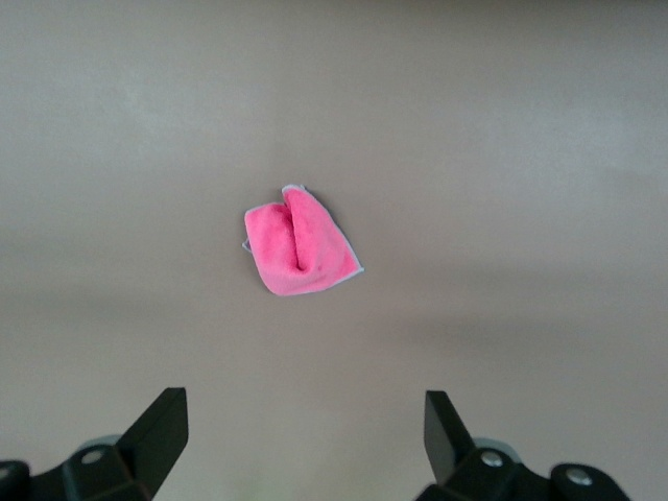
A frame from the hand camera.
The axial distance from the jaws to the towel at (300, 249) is 14.2 in.
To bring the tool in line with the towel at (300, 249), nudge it left.
